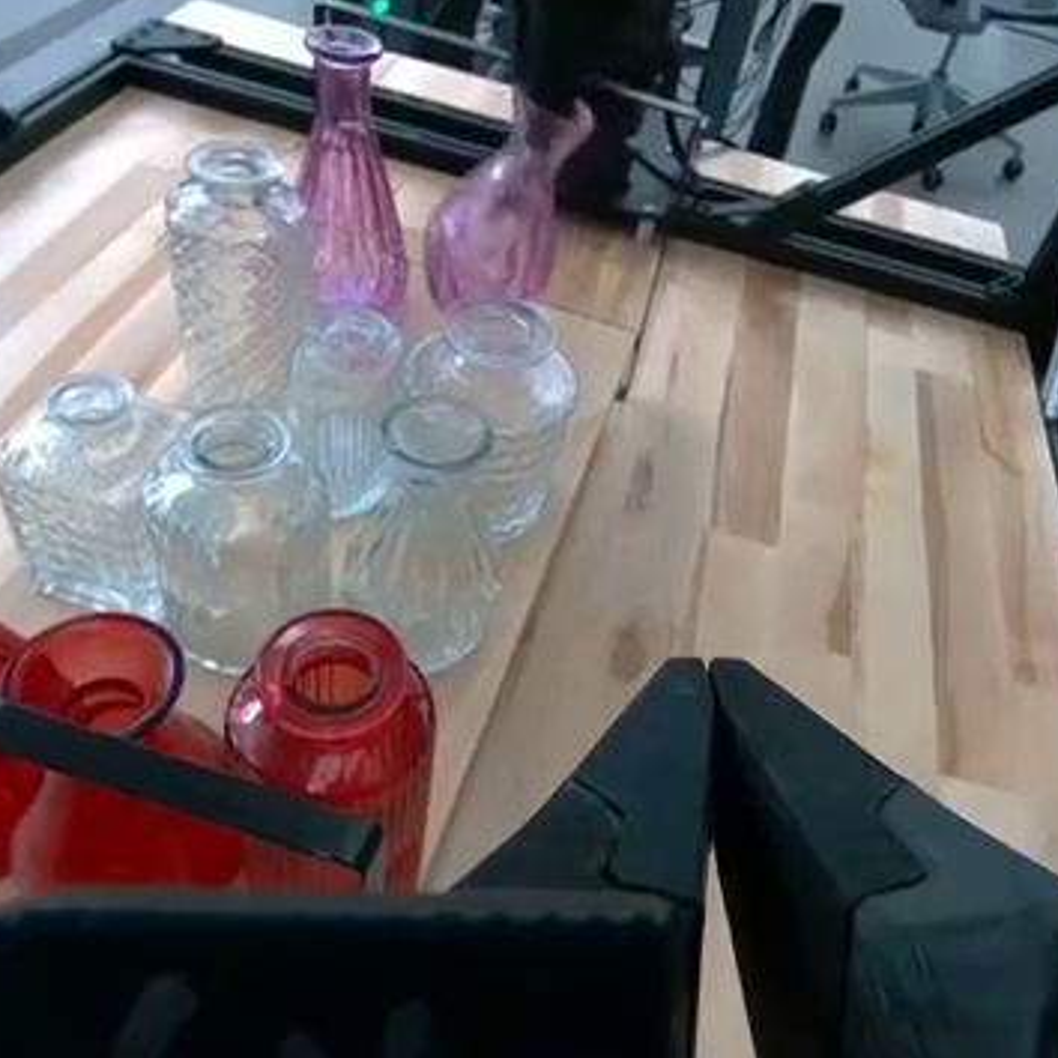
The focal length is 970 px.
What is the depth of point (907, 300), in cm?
76.0
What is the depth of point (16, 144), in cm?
64.0
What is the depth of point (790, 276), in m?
0.750
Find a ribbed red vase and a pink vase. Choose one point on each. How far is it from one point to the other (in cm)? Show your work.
Ribbed red vase: pixel (94, 673), depth: about 25.5 cm
Pink vase: pixel (491, 222), depth: about 44.8 cm
Difference across the image: about 19.8 cm
Depth difference = 44.8 - 25.5 = 19.3 cm
Distance = sqrt(difference across the image^2 + depth difference^2) = sqrt(19.8^2 + 19.3^2) = 27.7 cm
